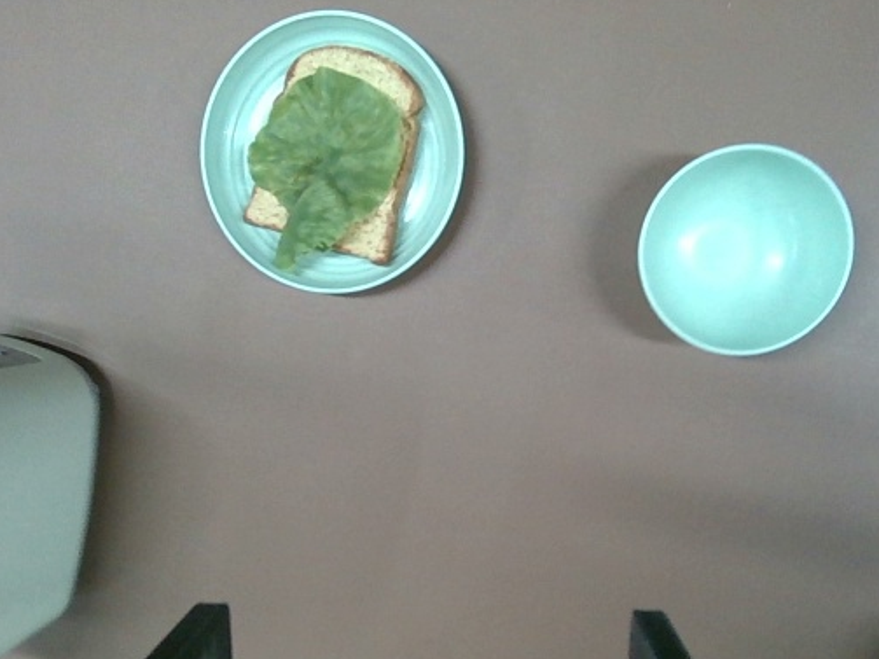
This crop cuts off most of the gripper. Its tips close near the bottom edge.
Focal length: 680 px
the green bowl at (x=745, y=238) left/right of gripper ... right
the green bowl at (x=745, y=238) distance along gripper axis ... 32.6 centimetres
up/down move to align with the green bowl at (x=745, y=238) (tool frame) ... 14.1 centimetres up
